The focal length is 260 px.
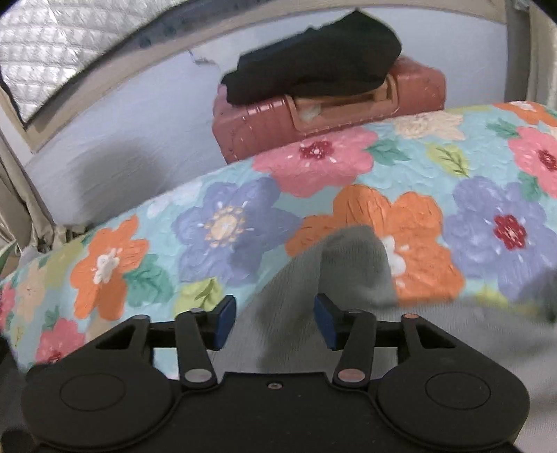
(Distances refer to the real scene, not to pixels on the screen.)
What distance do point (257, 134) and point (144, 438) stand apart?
0.396 m

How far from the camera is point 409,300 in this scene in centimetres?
18.5

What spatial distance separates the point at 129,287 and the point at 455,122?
20.69 inches

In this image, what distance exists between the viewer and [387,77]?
0.335 meters

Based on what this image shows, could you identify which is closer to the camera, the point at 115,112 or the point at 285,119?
the point at 285,119

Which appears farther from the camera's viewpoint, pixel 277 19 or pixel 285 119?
pixel 277 19

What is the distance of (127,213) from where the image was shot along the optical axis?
1.236 ft

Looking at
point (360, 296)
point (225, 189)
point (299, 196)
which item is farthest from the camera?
point (225, 189)

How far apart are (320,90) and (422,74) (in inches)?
8.16

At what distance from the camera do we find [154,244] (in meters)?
0.314

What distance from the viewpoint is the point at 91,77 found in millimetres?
459

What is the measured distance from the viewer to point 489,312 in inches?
5.73

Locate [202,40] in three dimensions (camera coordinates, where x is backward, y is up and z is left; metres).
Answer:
(-0.471, 0.484, 0.172)

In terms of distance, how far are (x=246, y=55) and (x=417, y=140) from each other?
414 millimetres

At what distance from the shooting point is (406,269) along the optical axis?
202 millimetres

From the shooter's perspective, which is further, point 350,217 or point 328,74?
point 328,74

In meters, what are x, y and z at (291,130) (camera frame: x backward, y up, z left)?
(-0.377, 0.172, -0.028)

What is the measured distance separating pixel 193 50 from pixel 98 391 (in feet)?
2.255

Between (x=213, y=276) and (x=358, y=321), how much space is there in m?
0.201

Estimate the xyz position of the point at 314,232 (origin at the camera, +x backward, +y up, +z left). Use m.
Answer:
(-0.251, 0.008, -0.040)

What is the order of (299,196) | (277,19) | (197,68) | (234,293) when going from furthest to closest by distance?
(197,68)
(277,19)
(299,196)
(234,293)

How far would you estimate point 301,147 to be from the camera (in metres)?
0.336

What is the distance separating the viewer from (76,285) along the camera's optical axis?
0.330 metres
